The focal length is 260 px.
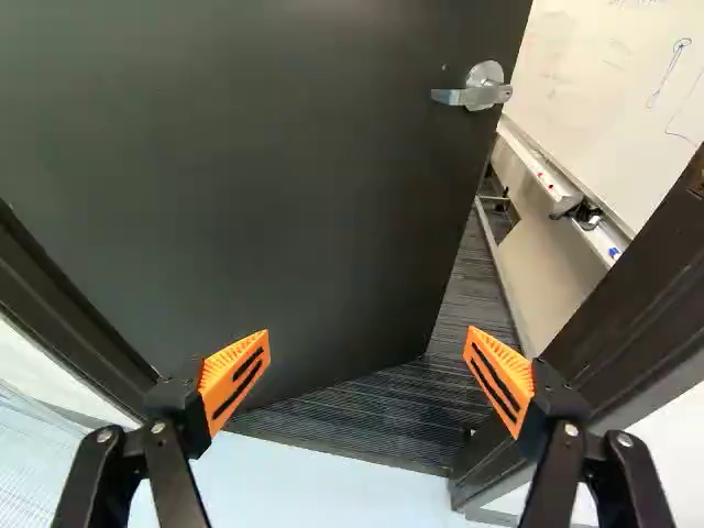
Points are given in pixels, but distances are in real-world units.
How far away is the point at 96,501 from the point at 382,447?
3.333 feet

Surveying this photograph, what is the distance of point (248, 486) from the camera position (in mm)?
837

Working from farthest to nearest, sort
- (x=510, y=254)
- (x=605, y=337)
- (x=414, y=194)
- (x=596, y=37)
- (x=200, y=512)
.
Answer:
(x=510, y=254), (x=596, y=37), (x=414, y=194), (x=605, y=337), (x=200, y=512)

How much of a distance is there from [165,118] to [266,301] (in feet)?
1.491

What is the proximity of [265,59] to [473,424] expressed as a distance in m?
1.213

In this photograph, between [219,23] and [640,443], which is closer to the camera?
[640,443]

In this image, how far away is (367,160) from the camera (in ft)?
1.778

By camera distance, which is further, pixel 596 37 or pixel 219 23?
pixel 596 37

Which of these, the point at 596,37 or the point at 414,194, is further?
the point at 596,37

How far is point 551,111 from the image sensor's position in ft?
3.516

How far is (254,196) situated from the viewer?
538 millimetres

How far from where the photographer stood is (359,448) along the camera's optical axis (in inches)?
36.19

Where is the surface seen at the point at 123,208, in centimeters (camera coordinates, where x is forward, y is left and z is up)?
(47.1, 43.7, 12.3)

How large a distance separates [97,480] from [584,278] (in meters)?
1.250

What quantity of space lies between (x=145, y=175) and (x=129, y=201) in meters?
0.063

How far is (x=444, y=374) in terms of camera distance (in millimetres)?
1121

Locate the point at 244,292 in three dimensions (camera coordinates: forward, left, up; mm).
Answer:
(679, 306, -43)

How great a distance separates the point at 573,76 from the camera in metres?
0.936

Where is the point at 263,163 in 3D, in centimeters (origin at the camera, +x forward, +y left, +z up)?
(50.1, 19.0, 21.6)

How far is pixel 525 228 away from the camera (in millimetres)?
1485

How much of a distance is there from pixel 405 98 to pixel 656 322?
1.621 feet

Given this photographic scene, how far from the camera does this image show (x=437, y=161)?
0.588 metres

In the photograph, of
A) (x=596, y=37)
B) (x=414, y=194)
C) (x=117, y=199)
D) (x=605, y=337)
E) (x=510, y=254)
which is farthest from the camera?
(x=510, y=254)
